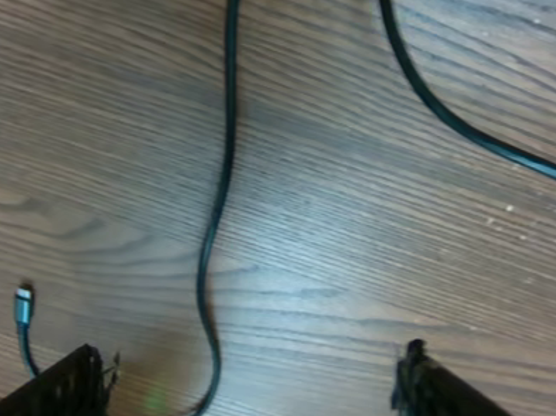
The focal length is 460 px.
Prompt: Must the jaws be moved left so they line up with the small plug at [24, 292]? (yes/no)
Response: yes

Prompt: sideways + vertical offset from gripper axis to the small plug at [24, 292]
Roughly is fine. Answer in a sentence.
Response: The in-plane displacement from the gripper axis to the small plug at [24, 292] amounts to 0.15 meters to the left and 0.10 meters down.

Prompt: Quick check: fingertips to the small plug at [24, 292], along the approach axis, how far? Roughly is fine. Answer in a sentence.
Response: The approach-axis offset between the TCP and the small plug at [24, 292] is 0.17 meters.

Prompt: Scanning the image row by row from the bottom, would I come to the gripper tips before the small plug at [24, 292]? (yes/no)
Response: Yes.

